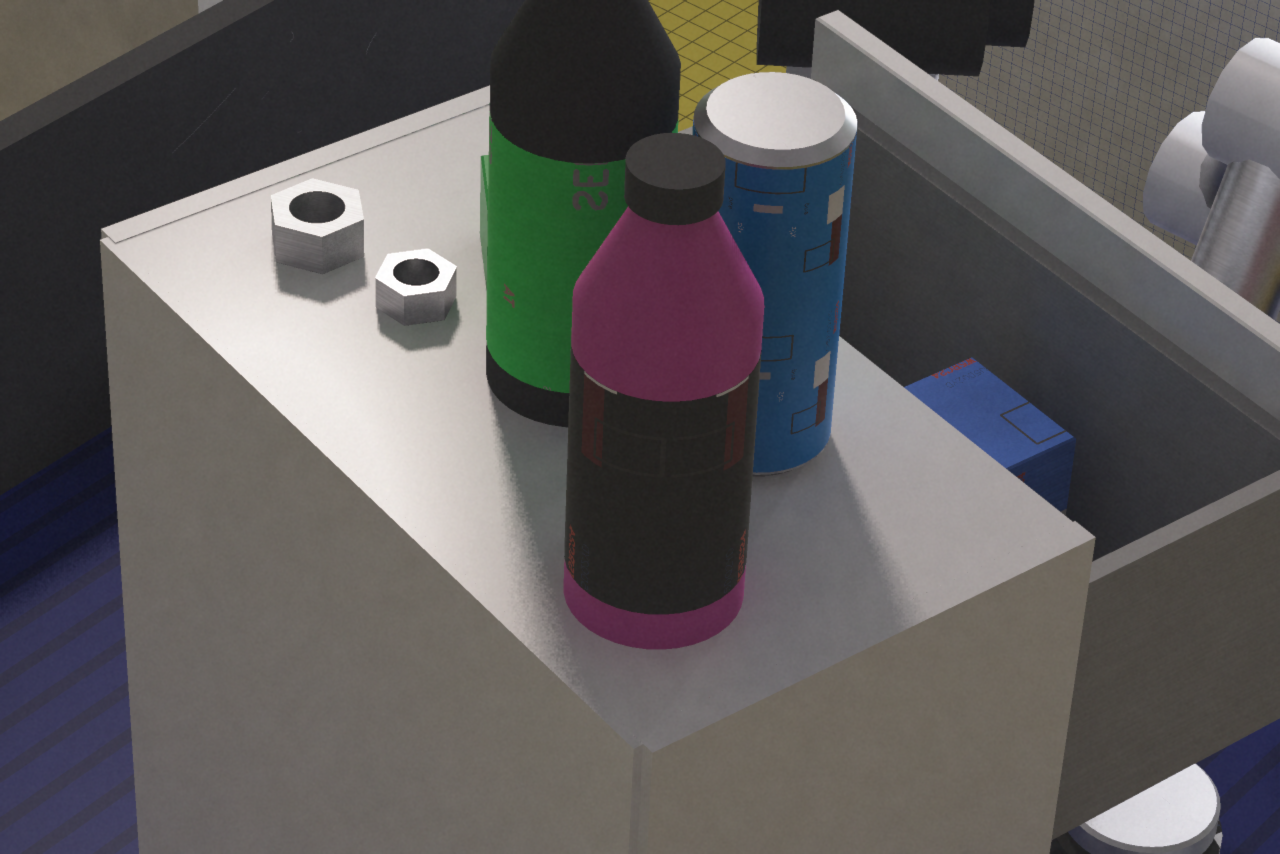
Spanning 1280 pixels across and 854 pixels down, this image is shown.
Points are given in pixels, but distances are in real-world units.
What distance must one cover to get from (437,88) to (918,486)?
97.6 cm

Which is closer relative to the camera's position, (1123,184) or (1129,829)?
(1129,829)

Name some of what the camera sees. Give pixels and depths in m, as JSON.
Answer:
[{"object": "nut", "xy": [416, 287], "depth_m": 1.337}]

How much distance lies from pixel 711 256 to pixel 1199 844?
2.239ft

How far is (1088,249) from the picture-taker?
1442mm

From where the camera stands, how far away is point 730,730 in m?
1.192

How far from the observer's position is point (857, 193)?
1.542 m

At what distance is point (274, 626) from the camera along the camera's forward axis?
4.495ft

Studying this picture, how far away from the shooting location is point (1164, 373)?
141.8 centimetres

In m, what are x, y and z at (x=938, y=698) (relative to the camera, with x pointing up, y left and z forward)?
(-0.090, -0.099, 1.256)

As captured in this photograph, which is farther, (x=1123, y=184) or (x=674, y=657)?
(x=1123, y=184)

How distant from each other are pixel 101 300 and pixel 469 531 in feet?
2.741

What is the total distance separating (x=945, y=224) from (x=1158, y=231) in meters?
1.038

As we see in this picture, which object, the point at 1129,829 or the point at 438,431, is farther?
the point at 1129,829

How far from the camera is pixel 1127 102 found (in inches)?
97.49

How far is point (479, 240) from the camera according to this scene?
138.4 centimetres

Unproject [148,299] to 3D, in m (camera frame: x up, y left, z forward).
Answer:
(0.046, 0.177, 1.359)

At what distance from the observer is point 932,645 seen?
1237 millimetres
